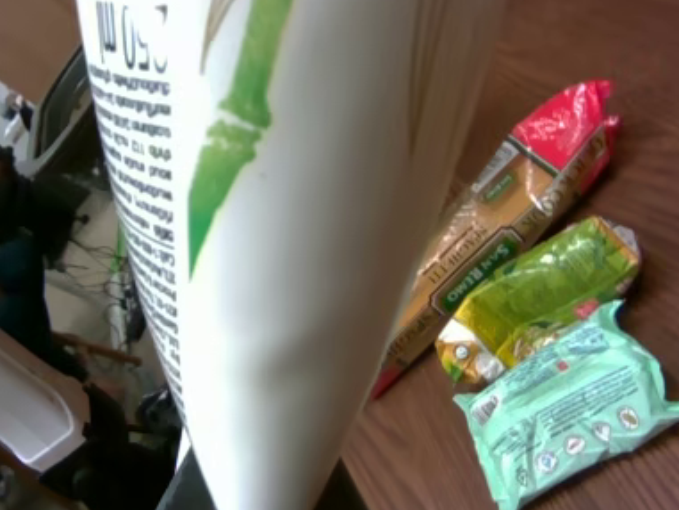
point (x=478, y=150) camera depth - 56 cm
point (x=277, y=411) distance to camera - 6 cm
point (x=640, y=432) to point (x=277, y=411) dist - 33 cm
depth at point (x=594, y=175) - 44 cm
